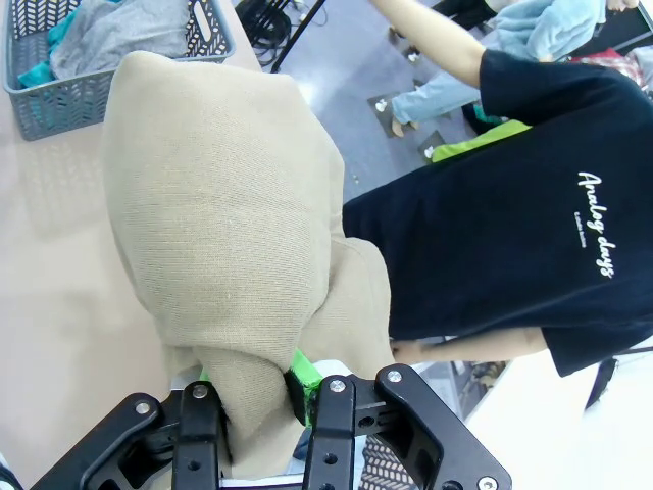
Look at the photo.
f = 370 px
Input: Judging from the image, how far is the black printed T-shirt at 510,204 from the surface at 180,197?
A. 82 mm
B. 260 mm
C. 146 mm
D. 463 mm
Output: D. 463 mm
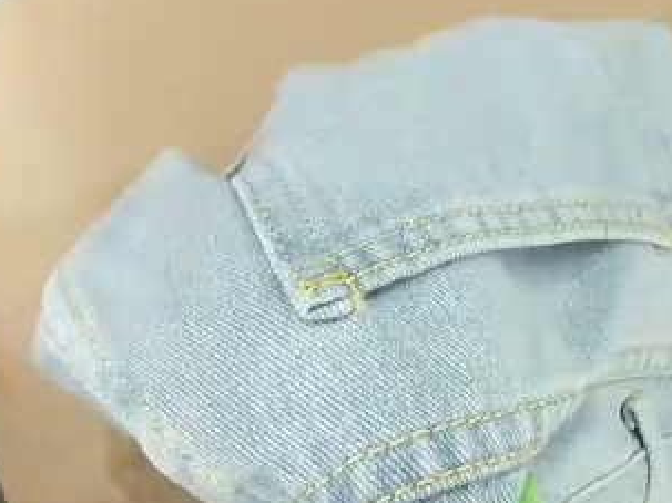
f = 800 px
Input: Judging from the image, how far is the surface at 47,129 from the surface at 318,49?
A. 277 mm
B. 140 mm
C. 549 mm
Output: B. 140 mm
